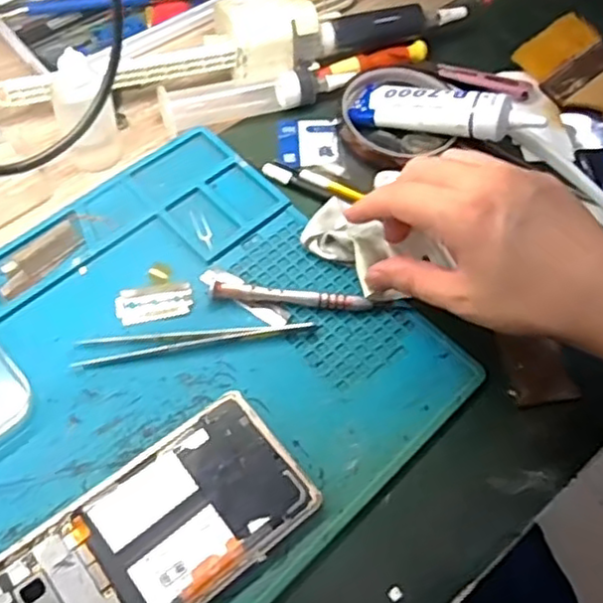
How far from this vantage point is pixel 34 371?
36.0 cm

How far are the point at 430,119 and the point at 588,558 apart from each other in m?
0.95

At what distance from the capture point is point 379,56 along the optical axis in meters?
0.49

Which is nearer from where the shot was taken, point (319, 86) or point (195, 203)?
point (195, 203)

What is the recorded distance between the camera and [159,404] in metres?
0.36

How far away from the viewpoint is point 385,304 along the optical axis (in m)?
0.40

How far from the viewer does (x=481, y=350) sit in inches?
15.40

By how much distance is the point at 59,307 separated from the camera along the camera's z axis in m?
0.38

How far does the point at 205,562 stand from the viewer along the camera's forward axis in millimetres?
315

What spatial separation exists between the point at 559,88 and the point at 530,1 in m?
0.12

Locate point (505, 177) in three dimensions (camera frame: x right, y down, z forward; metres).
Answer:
(0.099, -0.061, 0.334)

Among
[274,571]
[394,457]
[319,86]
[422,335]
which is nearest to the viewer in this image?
[274,571]

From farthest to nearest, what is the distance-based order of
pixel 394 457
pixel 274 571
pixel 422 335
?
pixel 422 335 → pixel 394 457 → pixel 274 571

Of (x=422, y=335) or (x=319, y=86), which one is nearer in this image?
(x=422, y=335)

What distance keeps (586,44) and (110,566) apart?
1.519 feet

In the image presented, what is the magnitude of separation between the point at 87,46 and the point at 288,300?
26.3cm

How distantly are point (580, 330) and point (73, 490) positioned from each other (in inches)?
9.93

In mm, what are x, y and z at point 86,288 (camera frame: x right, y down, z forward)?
(-125, -8, 389)

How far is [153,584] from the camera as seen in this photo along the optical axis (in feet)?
1.01

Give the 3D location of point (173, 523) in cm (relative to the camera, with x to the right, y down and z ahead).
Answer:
(-6.1, 10.4, 32.3)

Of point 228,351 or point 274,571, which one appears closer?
point 274,571

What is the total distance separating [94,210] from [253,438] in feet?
0.58

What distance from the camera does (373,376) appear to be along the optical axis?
37.9cm
